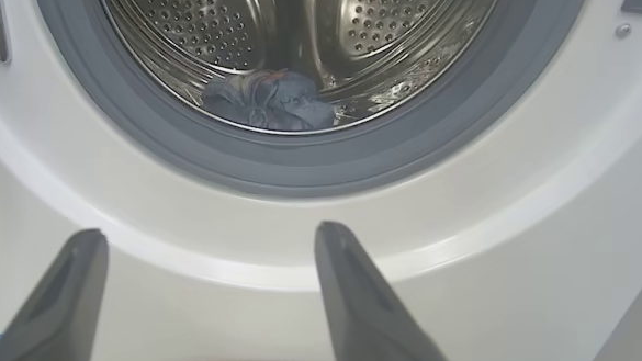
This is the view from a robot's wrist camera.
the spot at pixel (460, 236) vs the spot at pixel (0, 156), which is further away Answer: The spot at pixel (460, 236).
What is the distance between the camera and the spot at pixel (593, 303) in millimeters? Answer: 468 millimeters.
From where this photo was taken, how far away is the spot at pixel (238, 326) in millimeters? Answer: 453 millimeters.
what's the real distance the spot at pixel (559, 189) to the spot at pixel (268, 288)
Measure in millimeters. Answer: 223 millimeters.
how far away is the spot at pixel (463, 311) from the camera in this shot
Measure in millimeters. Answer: 460 millimeters.
